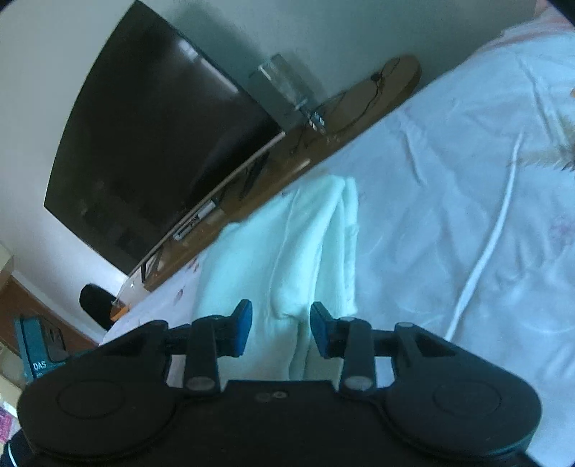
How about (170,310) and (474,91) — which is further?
(170,310)

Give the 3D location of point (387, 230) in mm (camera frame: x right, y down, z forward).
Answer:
(84, -10, 194)

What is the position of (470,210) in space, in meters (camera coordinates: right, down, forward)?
(0.129, -0.022, 0.146)

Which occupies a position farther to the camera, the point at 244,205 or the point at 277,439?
the point at 244,205

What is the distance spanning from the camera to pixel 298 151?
0.754 metres

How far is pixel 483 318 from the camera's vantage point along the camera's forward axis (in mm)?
100

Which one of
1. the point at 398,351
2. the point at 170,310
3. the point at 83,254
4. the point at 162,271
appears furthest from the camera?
the point at 83,254

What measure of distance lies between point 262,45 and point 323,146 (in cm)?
49.6

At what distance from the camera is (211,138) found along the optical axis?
2.587 feet

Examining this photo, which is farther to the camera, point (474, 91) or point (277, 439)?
point (474, 91)

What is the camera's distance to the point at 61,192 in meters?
0.962

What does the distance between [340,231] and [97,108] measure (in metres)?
0.964

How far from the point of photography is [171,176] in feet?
2.937

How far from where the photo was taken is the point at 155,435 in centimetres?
3.7

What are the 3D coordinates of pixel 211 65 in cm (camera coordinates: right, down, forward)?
(-18.9, -50.2, 62.4)

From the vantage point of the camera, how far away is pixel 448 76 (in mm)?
268

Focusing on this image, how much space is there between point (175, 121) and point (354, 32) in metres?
0.687

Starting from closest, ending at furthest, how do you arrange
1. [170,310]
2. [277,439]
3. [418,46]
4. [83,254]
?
[277,439] < [170,310] < [418,46] < [83,254]

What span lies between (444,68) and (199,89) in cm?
87.2

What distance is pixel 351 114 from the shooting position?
26.17 inches

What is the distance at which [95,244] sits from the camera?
1.190m

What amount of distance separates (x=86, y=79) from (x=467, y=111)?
1053 mm

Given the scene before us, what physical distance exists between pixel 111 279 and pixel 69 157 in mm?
1286
